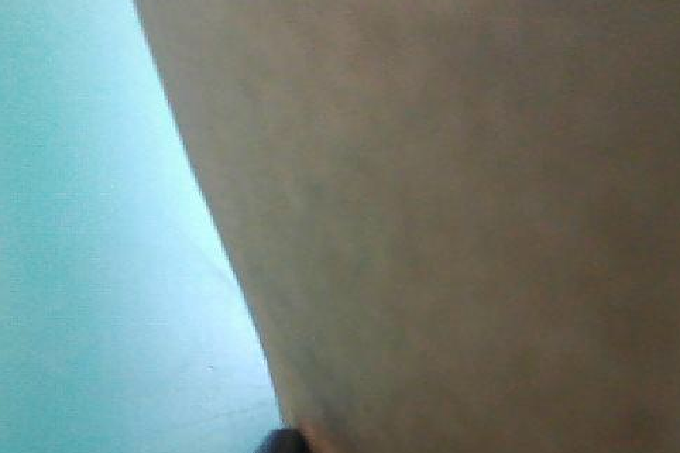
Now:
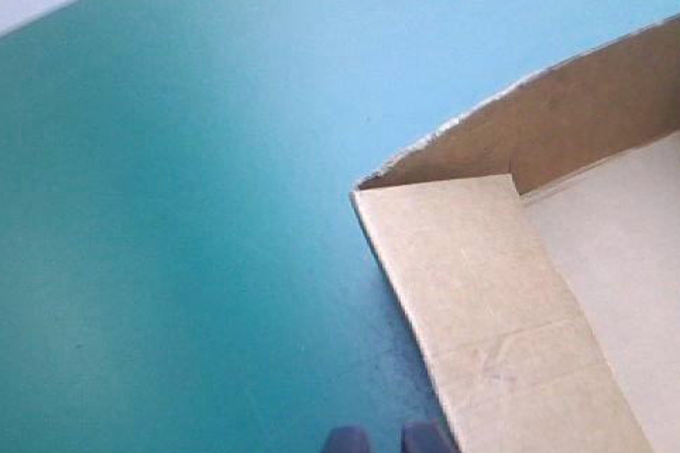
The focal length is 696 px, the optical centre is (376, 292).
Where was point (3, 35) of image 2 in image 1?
out of view
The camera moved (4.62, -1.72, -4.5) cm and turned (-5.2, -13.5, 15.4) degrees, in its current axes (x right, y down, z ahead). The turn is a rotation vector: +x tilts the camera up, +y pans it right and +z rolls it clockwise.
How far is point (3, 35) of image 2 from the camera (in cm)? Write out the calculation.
Match in image 1: out of view, so can't triangulate
Estimated depth ≈ 49.9 cm
